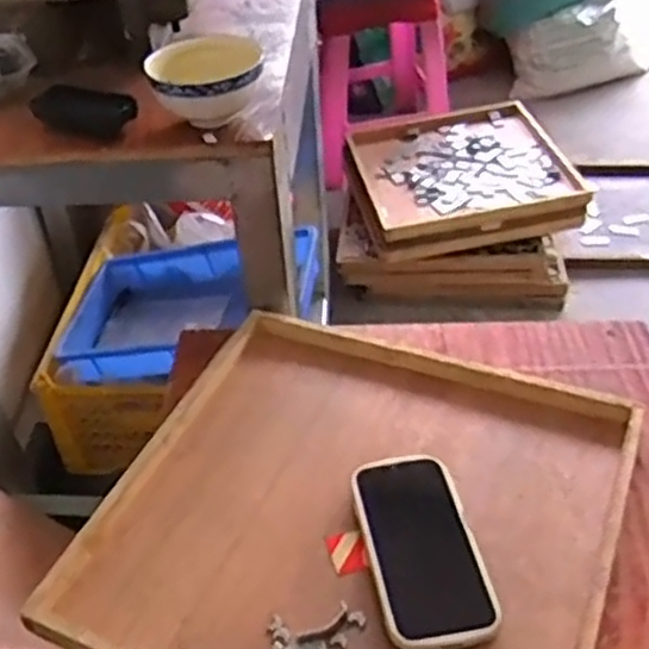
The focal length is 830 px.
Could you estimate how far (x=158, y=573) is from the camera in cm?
67.3

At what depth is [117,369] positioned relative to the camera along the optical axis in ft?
3.861

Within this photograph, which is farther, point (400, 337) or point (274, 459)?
point (400, 337)

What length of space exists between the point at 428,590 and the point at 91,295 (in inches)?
33.14

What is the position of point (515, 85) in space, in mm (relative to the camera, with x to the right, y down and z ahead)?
(545, -694, 2461)

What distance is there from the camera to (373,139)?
1.847 metres

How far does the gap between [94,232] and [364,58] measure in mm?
1261

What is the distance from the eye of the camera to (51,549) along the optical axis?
1116 mm

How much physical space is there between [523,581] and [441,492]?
3.71 inches

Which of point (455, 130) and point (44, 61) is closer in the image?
point (44, 61)

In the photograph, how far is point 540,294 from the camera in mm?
1684

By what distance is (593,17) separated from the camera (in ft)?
7.662

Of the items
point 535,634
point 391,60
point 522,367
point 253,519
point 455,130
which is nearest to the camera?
point 535,634

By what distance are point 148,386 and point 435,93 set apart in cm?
136.4

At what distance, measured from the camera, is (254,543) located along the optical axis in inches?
27.34

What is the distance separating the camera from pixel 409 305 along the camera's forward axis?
1.722 m

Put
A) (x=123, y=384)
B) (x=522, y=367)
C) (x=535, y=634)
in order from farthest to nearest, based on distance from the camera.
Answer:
1. (x=123, y=384)
2. (x=522, y=367)
3. (x=535, y=634)

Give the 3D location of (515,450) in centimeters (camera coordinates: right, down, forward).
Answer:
(16.8, 11.4, 75.8)

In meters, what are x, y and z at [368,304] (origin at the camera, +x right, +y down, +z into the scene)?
(0.086, -0.041, 1.726)

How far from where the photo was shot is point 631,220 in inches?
75.43

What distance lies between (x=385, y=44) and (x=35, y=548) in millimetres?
1763

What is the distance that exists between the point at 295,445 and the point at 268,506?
0.065 meters

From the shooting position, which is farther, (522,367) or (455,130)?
(455,130)
